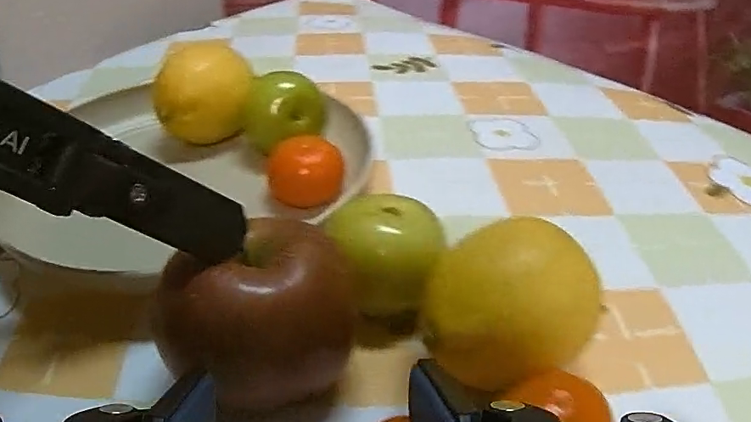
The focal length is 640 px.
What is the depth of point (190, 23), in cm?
116.4
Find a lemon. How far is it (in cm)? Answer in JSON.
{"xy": [512, 298], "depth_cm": 18.3}
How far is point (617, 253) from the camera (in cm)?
26.4
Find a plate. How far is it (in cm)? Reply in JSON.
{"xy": [88, 244], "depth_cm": 28.2}
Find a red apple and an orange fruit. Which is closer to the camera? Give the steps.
Red apple: at (267, 321), depth ≈ 17.7 cm
Orange fruit: at (305, 168), depth ≈ 28.8 cm
Depths: 17.7 < 28.8
Answer: red apple
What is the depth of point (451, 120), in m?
0.376
